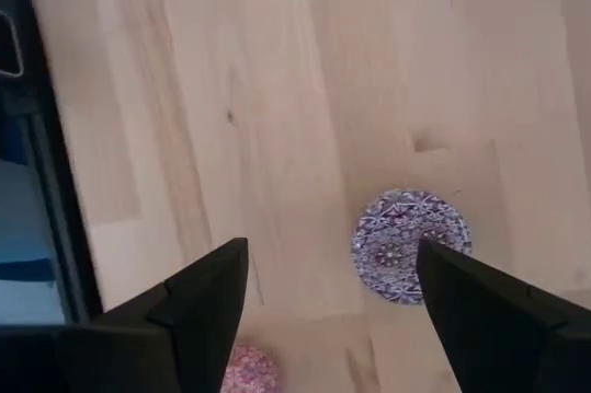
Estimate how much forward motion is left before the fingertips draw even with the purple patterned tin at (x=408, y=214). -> 7.2 centimetres
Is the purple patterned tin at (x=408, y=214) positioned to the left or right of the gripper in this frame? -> right
